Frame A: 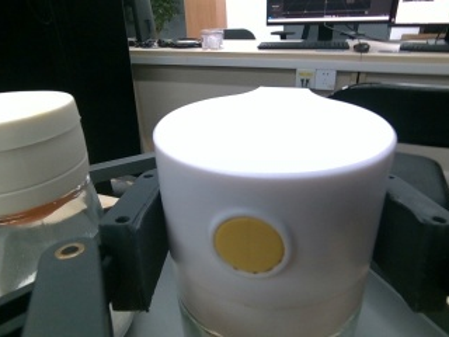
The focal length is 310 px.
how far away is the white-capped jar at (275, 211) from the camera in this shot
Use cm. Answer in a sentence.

Along the camera's viewing axis, the white-capped jar at (275, 211) is 6.2 centimeters out.

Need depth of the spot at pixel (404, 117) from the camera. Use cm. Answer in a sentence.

The scene depth at the spot at pixel (404, 117) is 74.2 centimeters.

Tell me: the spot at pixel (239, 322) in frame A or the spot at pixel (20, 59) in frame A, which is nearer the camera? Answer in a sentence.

Between the spot at pixel (239, 322) in frame A and the spot at pixel (20, 59) in frame A, the one closer to the camera is the spot at pixel (239, 322) in frame A.

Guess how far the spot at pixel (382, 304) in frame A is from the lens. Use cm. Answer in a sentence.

The spot at pixel (382, 304) in frame A appears at a camera distance of 23.7 centimeters.

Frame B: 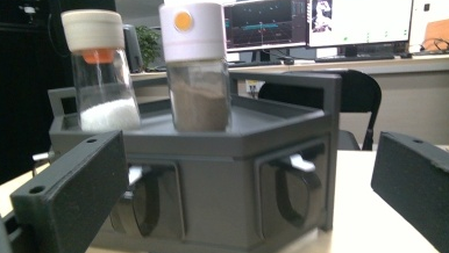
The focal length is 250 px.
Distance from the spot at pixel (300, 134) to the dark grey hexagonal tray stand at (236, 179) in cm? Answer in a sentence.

A string stretched from the dark grey hexagonal tray stand at (236, 179) to the spot at pixel (300, 134) would measure 7.3 centimeters.

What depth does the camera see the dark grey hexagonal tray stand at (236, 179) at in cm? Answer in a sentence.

Along the camera's viewing axis, the dark grey hexagonal tray stand at (236, 179) is 19.3 centimeters out.

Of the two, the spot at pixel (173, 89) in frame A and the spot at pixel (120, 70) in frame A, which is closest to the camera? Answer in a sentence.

Of the spot at pixel (173, 89) in frame A and the spot at pixel (120, 70) in frame A, the one in front from the camera's view is the spot at pixel (120, 70) in frame A.

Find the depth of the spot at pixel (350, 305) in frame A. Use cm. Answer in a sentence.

Judging by eye, the spot at pixel (350, 305) in frame A is 8.2 centimeters from the camera.

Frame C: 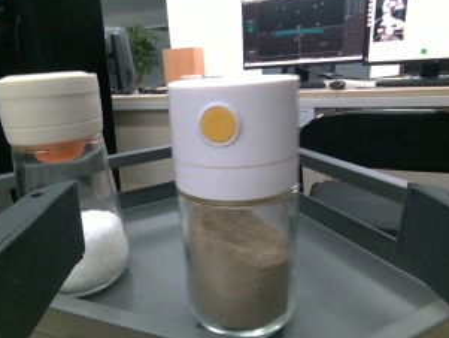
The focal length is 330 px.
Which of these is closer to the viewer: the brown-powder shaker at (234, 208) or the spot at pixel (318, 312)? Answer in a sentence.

The brown-powder shaker at (234, 208) and the spot at pixel (318, 312) differ in depth, and the closer of them is the brown-powder shaker at (234, 208).

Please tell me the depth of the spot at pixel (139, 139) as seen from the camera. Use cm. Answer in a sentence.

The scene depth at the spot at pixel (139, 139) is 182.1 centimeters.

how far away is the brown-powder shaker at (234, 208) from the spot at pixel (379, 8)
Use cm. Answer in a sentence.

The 3D distance between the spot at pixel (379, 8) and the brown-powder shaker at (234, 208) comes to 168.1 centimeters.

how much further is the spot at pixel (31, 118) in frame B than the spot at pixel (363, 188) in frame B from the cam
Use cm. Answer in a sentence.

The depth of the spot at pixel (31, 118) in frame B exceeds that of the spot at pixel (363, 188) in frame B by 111.8 centimeters.

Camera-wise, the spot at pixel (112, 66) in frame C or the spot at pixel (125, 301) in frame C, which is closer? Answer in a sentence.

Depth-wise, of the spot at pixel (112, 66) in frame C and the spot at pixel (125, 301) in frame C, the nearer is the spot at pixel (125, 301) in frame C.

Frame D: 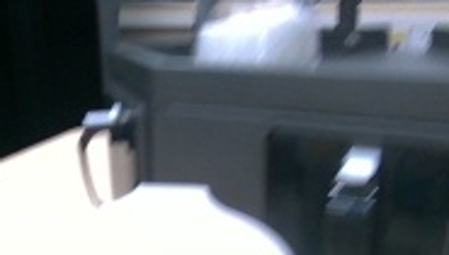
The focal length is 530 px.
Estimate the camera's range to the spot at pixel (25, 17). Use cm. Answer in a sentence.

The camera sees the spot at pixel (25, 17) at a depth of 161.7 centimeters.

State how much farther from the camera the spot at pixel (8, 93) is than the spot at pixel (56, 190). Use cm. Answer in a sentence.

From the camera, the spot at pixel (8, 93) is more distant than the spot at pixel (56, 190) by 126.5 centimeters.

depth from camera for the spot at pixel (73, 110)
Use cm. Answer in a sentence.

Relative to the camera, the spot at pixel (73, 110) sits at a depth of 166.8 centimeters.

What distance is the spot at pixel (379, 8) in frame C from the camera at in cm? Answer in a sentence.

Looking through the camera, the spot at pixel (379, 8) in frame C is about 149.9 centimeters away.

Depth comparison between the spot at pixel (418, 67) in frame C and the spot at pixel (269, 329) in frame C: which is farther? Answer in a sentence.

Of the spot at pixel (418, 67) in frame C and the spot at pixel (269, 329) in frame C, the more remote from the camera is the spot at pixel (418, 67) in frame C.

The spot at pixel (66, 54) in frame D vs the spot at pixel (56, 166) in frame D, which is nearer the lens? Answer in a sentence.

For the spot at pixel (66, 54) in frame D versus the spot at pixel (56, 166) in frame D, closer to the camera is the spot at pixel (56, 166) in frame D.

